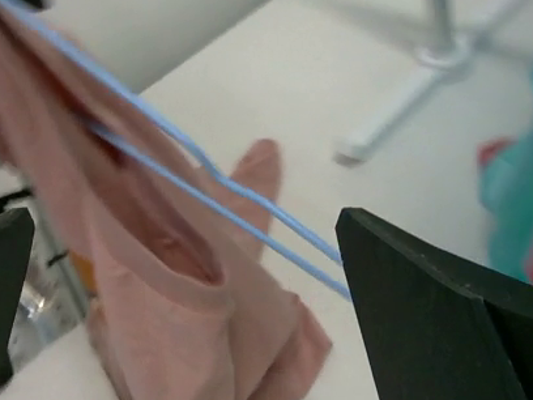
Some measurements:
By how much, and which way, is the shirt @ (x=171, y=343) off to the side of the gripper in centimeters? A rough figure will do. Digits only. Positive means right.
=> -1
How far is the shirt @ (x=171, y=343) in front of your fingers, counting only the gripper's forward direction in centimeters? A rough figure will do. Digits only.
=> 3
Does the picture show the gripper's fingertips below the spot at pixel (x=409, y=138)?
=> yes
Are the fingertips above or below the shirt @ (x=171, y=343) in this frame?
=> above
